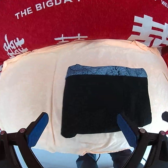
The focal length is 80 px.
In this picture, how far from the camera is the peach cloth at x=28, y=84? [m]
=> Around 0.332 meters.
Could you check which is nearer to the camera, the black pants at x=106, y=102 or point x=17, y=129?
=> The black pants at x=106, y=102.
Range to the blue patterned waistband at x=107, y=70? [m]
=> The camera is 0.237 meters from the blue patterned waistband at x=107, y=70.
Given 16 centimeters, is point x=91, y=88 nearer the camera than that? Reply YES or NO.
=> NO.
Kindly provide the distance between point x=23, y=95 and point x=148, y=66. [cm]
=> Roughly 62.6 centimeters in a straight line.
